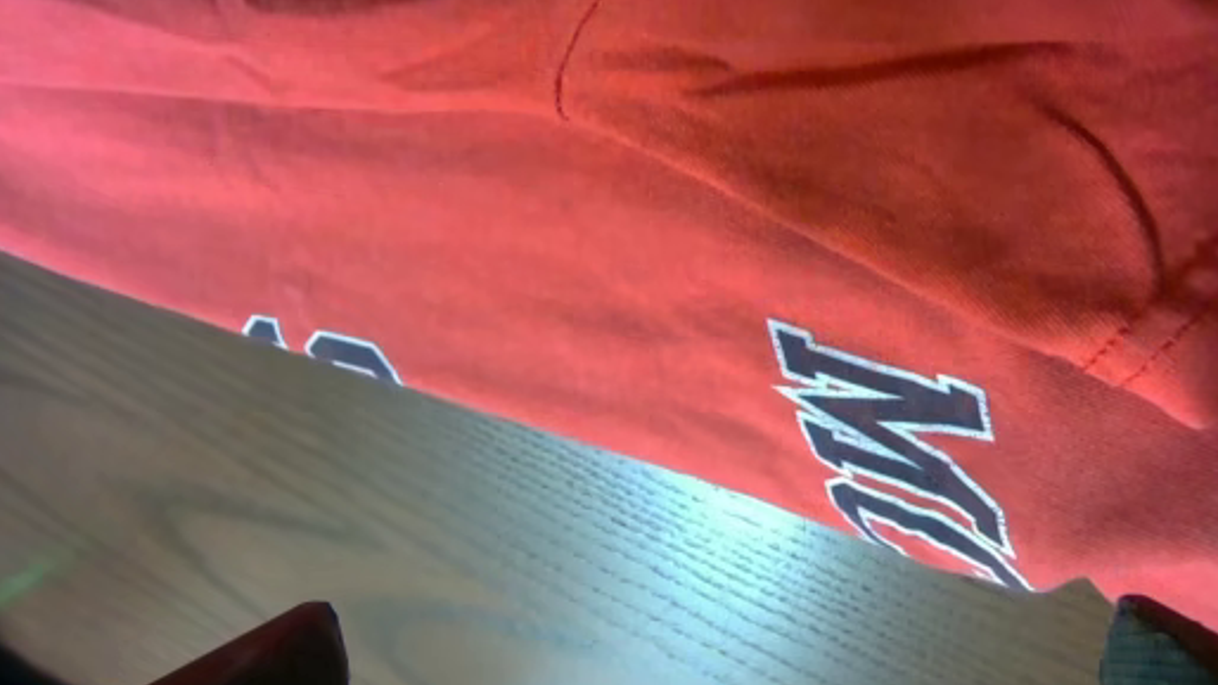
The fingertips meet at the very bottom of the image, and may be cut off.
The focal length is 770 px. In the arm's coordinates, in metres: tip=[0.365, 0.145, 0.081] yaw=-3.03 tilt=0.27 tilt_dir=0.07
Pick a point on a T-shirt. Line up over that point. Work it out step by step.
T-shirt: pixel (858, 231)
Where the gripper would land: (816, 410)
Gap right in the picture ≈ 0.007 m
Gap up in the picture ≈ 0.039 m
Picture right, in the arm's axes = (cos(yaw), sin(yaw)) = (cos(-3.03), sin(-3.03)) = (-0.994, -0.111)
Picture up, in the arm's axes = (-sin(yaw), cos(yaw)) = (0.111, -0.994)
Move = gap right · picture right + gap up · picture up = 0.007 · (-0.994, -0.111) + 0.039 · (0.111, -0.994) = (-0.003, -0.040) m
Goal = tip + move = (0.365, 0.145) + (-0.003, -0.040) = (0.362, 0.105) m
Distance to move = √((-0.003)² + (-0.040)²) = 0.040 m
Already lined up (within 0.02 m)? 0.040 ≥ 0.02, so no
